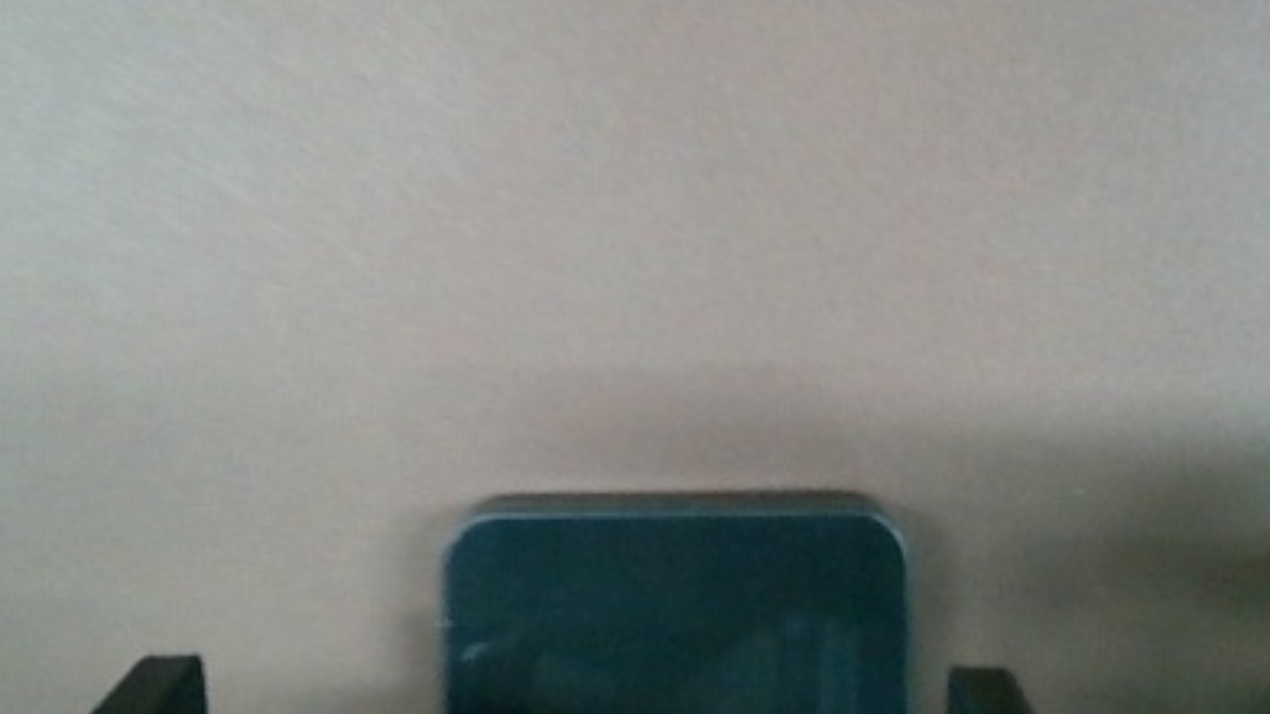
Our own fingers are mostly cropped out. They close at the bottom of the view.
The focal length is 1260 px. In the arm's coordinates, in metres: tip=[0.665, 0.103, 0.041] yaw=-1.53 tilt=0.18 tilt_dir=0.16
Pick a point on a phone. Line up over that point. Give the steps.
Phone: pixel (673, 670)
Where the gripper would land: (605, 633)
Error right in the picture ≈ 0.011 m
Error up in the picture ≈ -0.006 m
Picture right, in the arm's axes = (cos(yaw), sin(yaw)) = (cos(-1.53), sin(-1.53)) = (0.041, -0.999)
Picture up, in the arm's axes = (-sin(yaw), cos(yaw)) = (0.999, 0.041)
Move = error right * picture right + error up * picture up = 0.011 * (0.041, -0.999) + (-0.006) * (0.999, 0.041) = (-0.006, -0.011) m
Target = tip + move = (0.665, 0.103) + (-0.006, -0.011) = (0.659, 0.092) m
Distance to move = sqrt((-0.006)^2 + (-0.011)^2) = 0.013 m
Lined up to begin with (within 0.02 m)? 0.013 < 0.02, so yes
